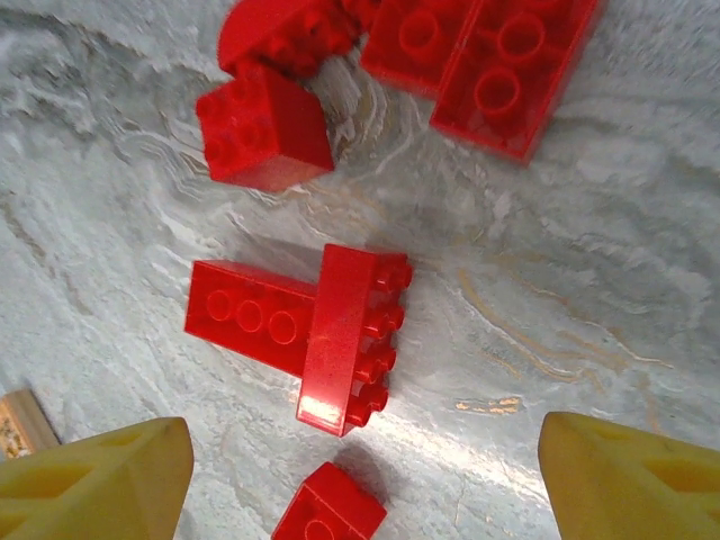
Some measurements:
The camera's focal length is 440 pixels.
Compute the depth of the counter located at (x=585, y=281) in camera coordinates.
About 14.3cm
How much distance separates the camera from the spot at pixel (x=442, y=16)?
About 13.9cm
Tell me the distance between the camera and the small red brick located at (x=332, y=506).
About 15.9cm
does the spot at pixel (x=390, y=253) exceed 37cm in distance from the camera
(yes/no)
No
What is the distance between the camera and the spot at pixel (x=532, y=36)?
About 12.8cm
